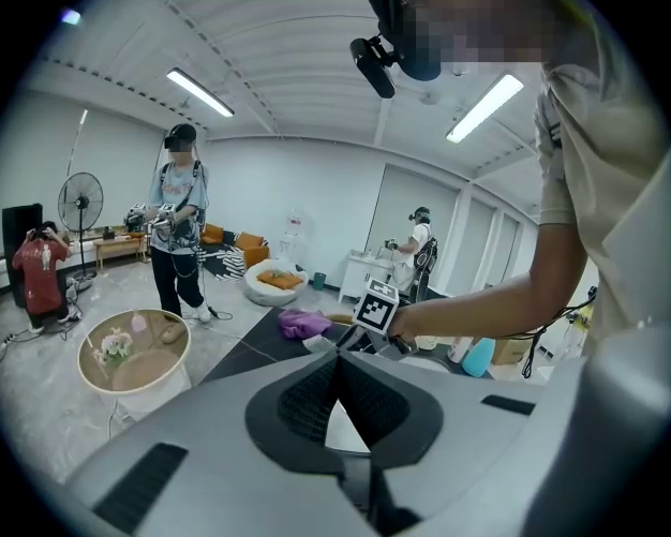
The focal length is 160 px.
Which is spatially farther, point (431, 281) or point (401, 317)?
point (431, 281)

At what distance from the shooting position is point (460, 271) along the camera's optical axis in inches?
110.19

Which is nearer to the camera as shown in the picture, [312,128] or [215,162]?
[312,128]

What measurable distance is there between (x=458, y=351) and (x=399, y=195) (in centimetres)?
297.1

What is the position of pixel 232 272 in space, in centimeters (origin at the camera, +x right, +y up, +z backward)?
(-175.1, -6.9, -245.8)

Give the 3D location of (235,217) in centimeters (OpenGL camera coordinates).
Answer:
(-213.6, 110.7, -304.0)

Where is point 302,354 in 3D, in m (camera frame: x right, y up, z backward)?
(-0.086, -0.225, -0.388)

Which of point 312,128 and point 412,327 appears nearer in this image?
point 412,327

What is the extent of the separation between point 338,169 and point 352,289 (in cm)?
218.4

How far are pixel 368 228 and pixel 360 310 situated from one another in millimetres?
2756

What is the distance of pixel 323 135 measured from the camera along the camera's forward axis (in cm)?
241.3

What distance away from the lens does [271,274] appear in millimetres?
2112

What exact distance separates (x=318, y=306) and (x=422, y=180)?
2997 mm

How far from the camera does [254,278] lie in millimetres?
2154

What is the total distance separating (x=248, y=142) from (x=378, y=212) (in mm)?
3178

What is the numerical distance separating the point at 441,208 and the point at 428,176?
0.667 m

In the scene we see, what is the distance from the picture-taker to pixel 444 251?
2812 millimetres

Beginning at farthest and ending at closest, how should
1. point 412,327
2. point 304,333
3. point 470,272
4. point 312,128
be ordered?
1. point 470,272
2. point 312,128
3. point 304,333
4. point 412,327

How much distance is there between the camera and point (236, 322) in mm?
1576

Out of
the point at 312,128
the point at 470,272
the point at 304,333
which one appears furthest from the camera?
the point at 470,272

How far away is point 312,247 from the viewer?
299.5 centimetres

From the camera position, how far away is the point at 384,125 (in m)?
1.815

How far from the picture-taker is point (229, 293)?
207.7 cm
